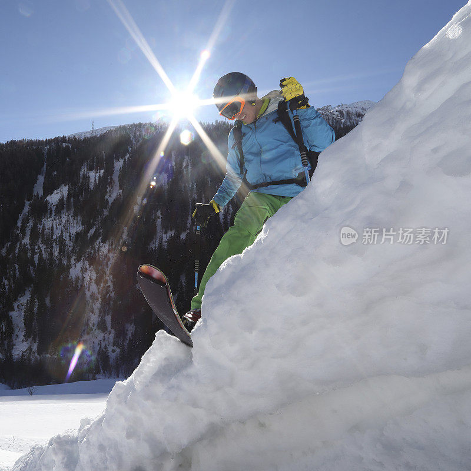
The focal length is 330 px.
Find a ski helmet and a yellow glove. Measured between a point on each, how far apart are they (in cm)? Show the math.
Ski helmet: pixel (233, 93), depth ~ 186.7 cm
Yellow glove: pixel (294, 92), depth ~ 179.2 cm
Offset across the image ~ 32.9 cm
Depth offset = 186.7 - 179.2 = 7.5 cm
Total distance = sqrt(offset across the image**2 + depth offset**2) = sqrt(32.9**2 + 7.5**2) = 33.7 cm
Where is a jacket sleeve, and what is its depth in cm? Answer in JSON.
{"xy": [229, 175], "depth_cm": 205.9}
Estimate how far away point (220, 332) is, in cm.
96.2
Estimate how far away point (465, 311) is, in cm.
77.8
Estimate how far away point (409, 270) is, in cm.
80.7
